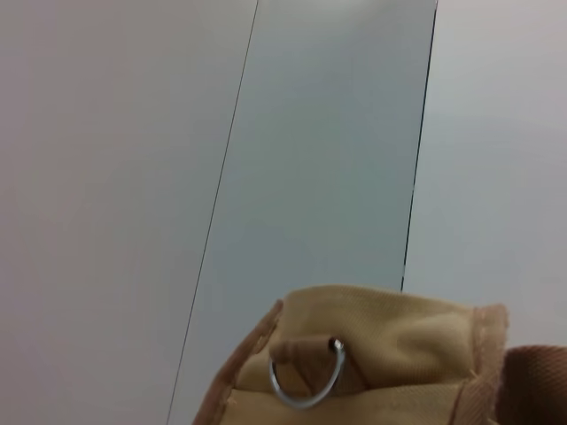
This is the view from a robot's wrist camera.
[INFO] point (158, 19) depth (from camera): 54 cm
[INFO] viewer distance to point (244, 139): 59 cm
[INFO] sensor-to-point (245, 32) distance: 60 cm
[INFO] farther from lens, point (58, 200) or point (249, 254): point (249, 254)
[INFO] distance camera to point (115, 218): 49 cm
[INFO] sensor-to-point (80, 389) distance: 46 cm
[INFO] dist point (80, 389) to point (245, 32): 40 cm
